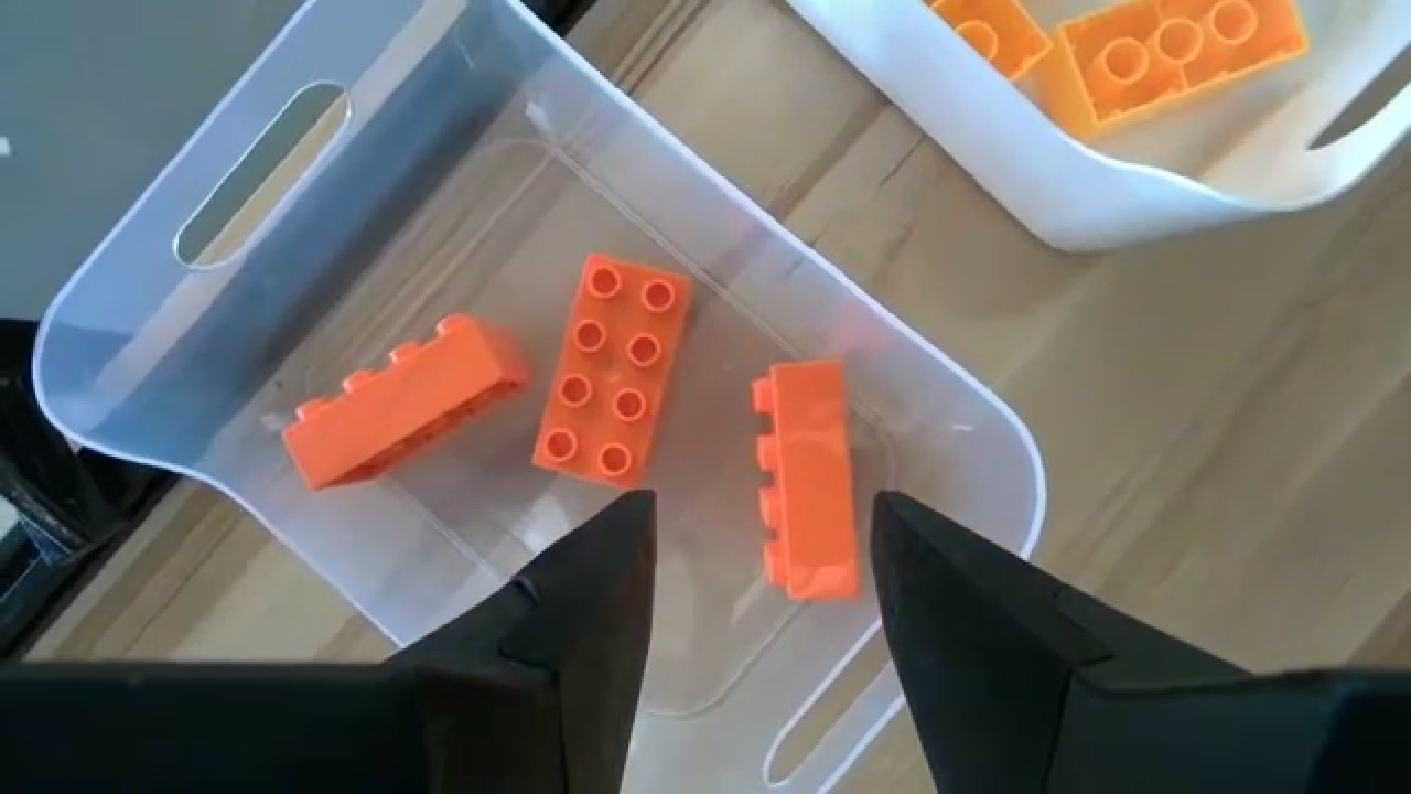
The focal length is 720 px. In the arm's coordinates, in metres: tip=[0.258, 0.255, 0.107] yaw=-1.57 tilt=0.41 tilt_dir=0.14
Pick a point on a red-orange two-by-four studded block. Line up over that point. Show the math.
Red-orange two-by-four studded block: pixel (625, 331)
Going straight down, the gripper lands at: (768, 493)
Offset right in the picture ≈ -0.041 m
Offset up in the picture ≈ 0.046 m
Picture right, in the arm's axes = (cos(yaw), sin(yaw)) = (cos(-1.57), sin(-1.57)) = (0.001, -1.000)
Picture up, in the arm's axes = (-sin(yaw), cos(yaw)) = (1.000, 0.001)
Move = offset right × picture right + offset up × picture up = -0.041 × (0.001, -1.000) + 0.046 × (1.000, 0.001) = (0.046, 0.041) m
New position = tip + move = (0.258, 0.255) + (0.046, 0.041) = (0.304, 0.296) m
Length of the move = √(0.046² + 0.041²) = 0.062 m
Lined up before moving (within 0.02 m)? 0.062 ≥ 0.02, so no
